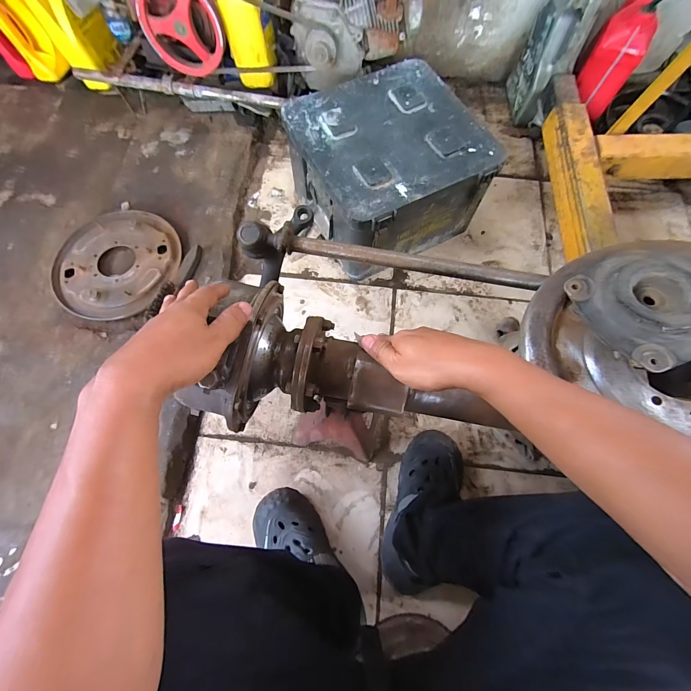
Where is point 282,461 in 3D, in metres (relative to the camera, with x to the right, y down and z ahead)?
(-0.129, 0.237, 0.650)

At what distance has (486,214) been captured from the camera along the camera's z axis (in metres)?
0.863

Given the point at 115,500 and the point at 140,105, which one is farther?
the point at 140,105

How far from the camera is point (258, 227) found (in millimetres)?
430

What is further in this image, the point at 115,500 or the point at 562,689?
the point at 562,689

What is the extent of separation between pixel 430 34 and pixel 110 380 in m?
1.214

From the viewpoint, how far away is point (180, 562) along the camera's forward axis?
272mm

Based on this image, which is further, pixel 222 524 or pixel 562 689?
pixel 222 524

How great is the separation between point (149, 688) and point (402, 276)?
77.6 centimetres

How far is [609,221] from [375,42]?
0.670 metres

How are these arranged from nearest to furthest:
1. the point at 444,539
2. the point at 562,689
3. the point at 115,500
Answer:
the point at 115,500
the point at 562,689
the point at 444,539

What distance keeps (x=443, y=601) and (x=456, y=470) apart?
0.229 m

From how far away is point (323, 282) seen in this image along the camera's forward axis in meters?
0.796

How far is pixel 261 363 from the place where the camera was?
0.376m

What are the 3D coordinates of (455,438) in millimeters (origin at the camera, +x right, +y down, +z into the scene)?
(233, 198, 675)

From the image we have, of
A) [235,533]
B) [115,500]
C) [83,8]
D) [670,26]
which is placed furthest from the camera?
[670,26]

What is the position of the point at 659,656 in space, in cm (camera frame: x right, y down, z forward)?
(20.6, 20.4, 20.8)

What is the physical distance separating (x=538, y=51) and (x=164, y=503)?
4.481 ft

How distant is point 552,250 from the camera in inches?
32.63

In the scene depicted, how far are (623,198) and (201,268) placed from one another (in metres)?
1.155

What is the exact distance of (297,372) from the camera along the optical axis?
361 millimetres

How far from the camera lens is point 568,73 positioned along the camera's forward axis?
31.41 inches

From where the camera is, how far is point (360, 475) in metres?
0.650
